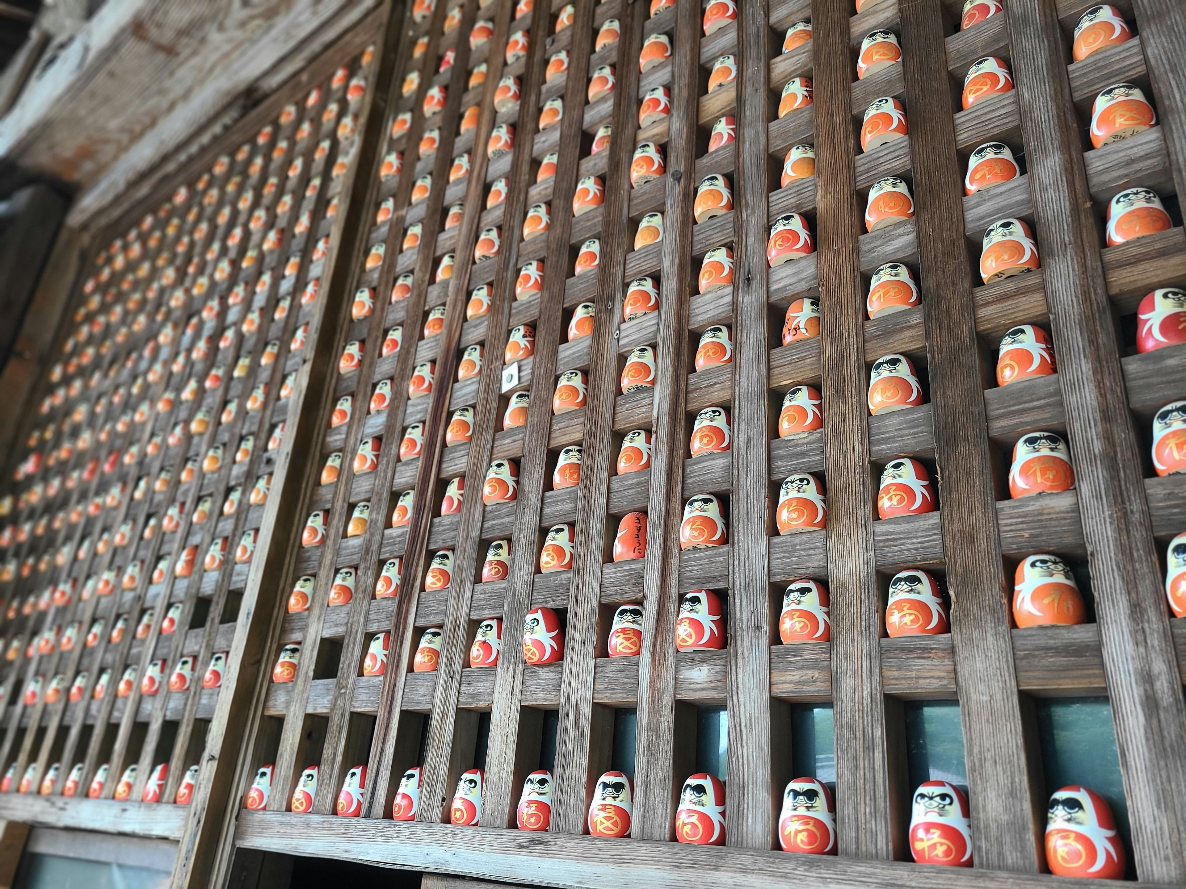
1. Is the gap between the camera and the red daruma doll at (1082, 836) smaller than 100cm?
yes
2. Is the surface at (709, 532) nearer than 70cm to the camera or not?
no
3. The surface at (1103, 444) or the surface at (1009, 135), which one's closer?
the surface at (1103, 444)
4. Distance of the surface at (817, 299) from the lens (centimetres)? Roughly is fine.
103cm
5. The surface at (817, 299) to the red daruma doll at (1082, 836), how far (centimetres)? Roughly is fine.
46cm
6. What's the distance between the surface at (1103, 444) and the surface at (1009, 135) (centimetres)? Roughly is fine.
28cm
